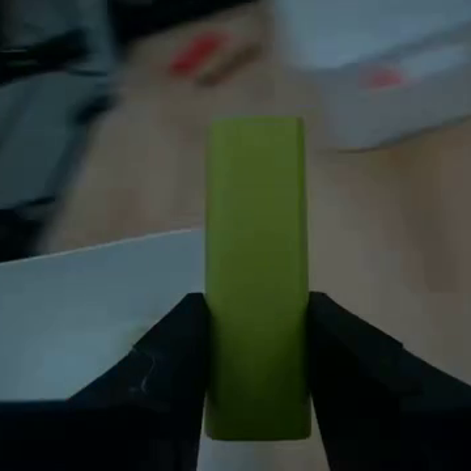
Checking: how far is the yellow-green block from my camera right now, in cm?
9.7 cm.

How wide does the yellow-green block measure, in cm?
2.2 cm.

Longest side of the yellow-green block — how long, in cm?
7.3 cm.

